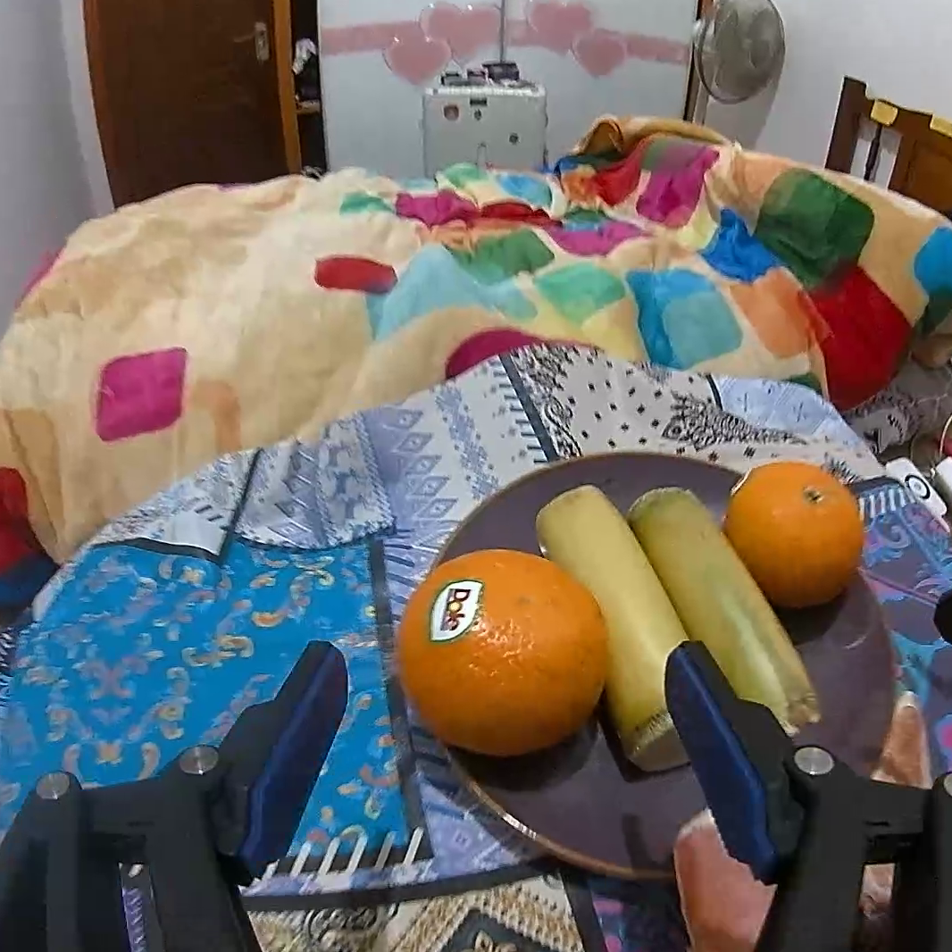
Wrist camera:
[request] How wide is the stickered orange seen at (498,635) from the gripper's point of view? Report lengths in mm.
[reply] 62
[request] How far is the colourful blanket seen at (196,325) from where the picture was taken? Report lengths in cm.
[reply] 41.8
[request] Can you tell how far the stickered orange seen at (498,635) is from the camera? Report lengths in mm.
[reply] 147
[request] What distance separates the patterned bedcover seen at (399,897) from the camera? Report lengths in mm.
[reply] 146
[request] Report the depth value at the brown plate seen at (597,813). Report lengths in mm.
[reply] 159
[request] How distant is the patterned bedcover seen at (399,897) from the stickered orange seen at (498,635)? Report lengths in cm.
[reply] 10.0
